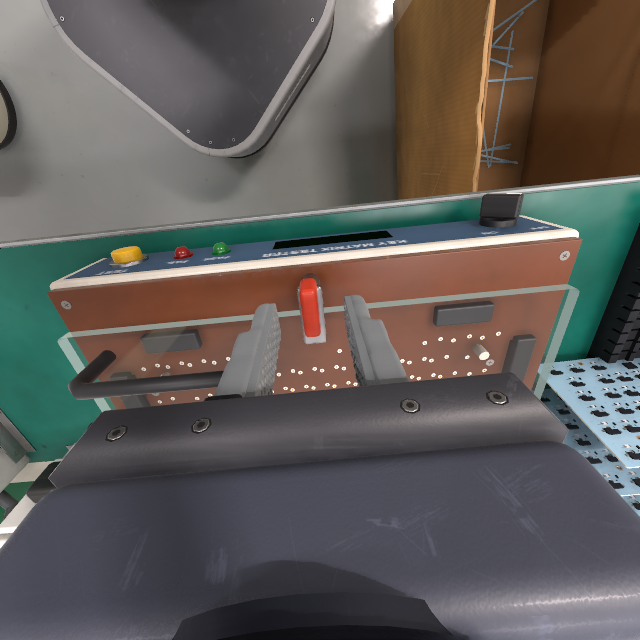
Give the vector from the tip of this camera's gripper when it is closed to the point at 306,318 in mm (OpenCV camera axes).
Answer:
(-3, 2, 5)

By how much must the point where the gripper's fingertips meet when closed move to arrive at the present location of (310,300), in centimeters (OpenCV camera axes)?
(-0.1, -0.8, 0.0)

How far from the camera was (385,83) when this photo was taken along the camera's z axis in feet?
2.689

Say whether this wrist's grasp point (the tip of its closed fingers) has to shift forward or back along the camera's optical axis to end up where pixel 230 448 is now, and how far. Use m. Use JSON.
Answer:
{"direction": "back", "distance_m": 0.100}

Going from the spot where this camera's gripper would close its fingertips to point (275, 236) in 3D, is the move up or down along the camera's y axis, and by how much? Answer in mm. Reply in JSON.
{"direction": "up", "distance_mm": 77}

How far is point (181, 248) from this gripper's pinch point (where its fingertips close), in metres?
0.149

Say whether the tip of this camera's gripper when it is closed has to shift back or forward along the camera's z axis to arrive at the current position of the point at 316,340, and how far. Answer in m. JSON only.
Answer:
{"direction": "forward", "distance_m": 0.038}

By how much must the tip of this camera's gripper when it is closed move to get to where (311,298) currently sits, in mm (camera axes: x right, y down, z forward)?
(0, -9, -1)

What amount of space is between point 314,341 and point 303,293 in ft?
0.165

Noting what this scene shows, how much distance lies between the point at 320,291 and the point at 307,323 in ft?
0.083

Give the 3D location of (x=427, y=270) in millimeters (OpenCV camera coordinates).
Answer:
(79, -36, 213)

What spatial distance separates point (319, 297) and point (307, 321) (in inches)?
0.91

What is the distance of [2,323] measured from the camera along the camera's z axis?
1.041 ft

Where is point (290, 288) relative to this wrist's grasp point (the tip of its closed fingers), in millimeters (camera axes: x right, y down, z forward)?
(-17, -21, 53)

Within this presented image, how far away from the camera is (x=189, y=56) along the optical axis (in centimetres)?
59.1

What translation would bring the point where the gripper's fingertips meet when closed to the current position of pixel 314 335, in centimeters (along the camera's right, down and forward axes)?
(0.1, 1.2, 1.1)

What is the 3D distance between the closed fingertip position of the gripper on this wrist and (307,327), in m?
0.011

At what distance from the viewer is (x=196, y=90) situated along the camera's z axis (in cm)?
61.8

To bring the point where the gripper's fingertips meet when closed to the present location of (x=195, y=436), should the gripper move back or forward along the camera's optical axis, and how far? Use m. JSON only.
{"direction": "back", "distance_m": 0.096}

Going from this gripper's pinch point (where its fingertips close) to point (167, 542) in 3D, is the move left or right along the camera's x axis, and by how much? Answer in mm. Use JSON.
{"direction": "left", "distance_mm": 20}
